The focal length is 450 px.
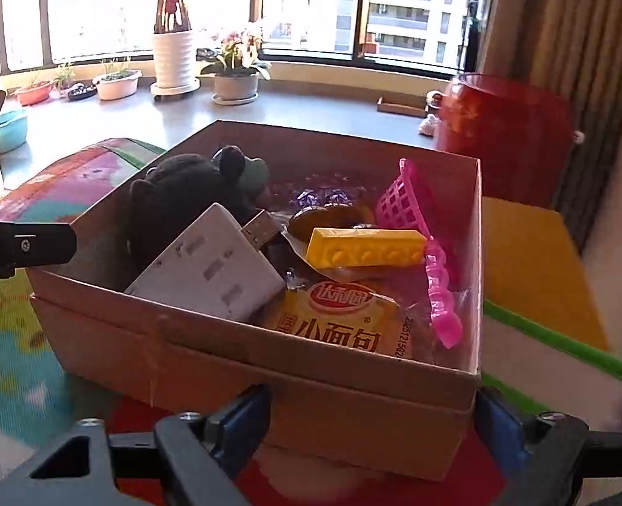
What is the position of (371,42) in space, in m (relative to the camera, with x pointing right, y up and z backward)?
(0.339, 1.305, -2.575)

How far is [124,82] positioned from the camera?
2.653 metres

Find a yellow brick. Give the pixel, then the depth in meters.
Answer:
(366, 247), 0.220 meters

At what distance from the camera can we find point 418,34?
2.469 meters

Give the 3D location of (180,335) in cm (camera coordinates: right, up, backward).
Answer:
(-4.3, -2.6, -14.2)

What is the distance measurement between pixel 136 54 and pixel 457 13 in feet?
7.068

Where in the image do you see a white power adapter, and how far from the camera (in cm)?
[211,272], 20.5 cm

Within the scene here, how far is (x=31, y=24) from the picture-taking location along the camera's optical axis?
2.905 m

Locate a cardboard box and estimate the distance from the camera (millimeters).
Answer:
(304,392), 136 millimeters

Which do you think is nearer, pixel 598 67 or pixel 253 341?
pixel 253 341

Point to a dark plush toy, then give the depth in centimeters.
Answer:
(171, 203), 23.9 centimeters

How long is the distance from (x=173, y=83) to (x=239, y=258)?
265.5cm

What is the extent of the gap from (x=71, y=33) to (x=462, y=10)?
284.5cm

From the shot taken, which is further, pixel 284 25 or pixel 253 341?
pixel 284 25

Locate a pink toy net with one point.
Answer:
[414,203]

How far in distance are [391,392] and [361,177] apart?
21.6cm

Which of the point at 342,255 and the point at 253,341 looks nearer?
the point at 253,341

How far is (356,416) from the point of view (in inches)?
5.35

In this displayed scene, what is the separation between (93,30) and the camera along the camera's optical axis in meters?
2.856

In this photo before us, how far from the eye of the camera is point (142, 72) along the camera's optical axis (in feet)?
9.261

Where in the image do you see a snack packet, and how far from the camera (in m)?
(335, 326), 0.195 m

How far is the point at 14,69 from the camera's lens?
10.309 feet

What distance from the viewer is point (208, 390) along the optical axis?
0.500ft
